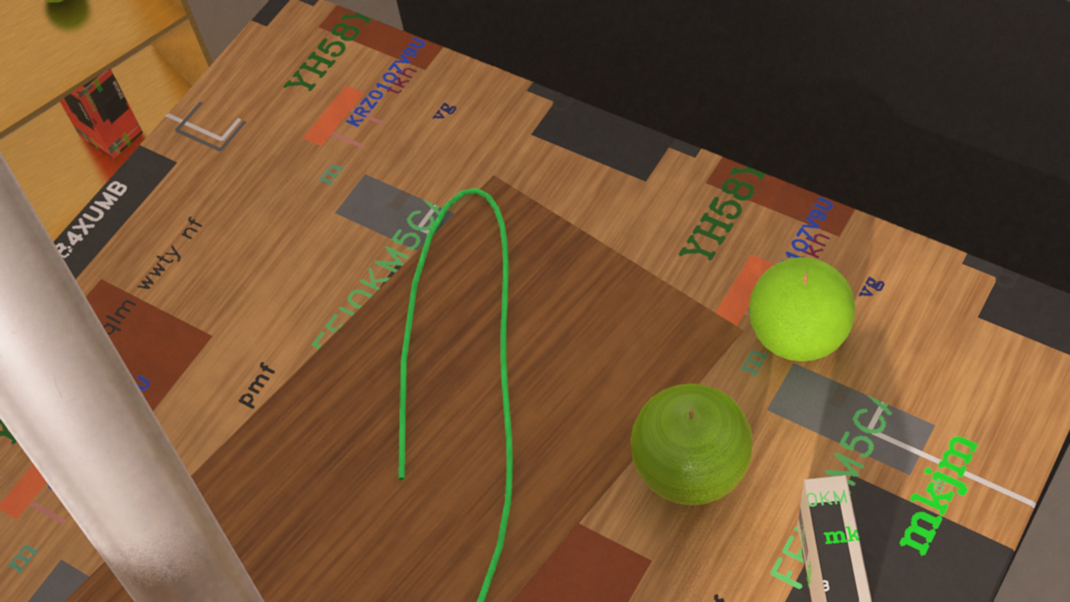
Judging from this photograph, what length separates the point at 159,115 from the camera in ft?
7.992

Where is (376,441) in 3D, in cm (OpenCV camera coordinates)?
(-11.2, 9.9, 101.2)

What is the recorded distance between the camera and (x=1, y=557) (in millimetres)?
991

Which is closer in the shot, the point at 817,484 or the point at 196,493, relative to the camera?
the point at 196,493

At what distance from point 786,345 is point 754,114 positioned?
0.383 m

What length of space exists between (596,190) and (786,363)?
208mm

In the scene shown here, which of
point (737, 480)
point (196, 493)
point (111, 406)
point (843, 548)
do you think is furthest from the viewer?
point (737, 480)

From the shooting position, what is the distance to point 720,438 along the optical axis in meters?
0.912

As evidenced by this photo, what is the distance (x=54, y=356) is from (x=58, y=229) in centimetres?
187.4

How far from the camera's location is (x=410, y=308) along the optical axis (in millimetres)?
1065

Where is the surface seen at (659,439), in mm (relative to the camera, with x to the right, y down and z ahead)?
(79, 89, 917)

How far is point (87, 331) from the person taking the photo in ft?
1.849

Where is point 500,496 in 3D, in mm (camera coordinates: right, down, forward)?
(-24, 134, 980)

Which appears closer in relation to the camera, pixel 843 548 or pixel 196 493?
pixel 196 493

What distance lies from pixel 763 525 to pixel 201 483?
39.0 centimetres

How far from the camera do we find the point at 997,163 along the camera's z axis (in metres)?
1.182

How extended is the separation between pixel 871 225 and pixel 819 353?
14.1 centimetres

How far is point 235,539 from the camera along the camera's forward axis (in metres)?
0.981

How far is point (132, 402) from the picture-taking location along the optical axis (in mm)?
602

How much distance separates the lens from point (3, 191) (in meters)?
0.504

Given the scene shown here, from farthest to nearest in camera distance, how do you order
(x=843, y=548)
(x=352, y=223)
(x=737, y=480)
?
(x=352, y=223) > (x=737, y=480) > (x=843, y=548)

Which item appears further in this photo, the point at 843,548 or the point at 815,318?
the point at 815,318

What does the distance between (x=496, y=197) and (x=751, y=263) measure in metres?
0.205
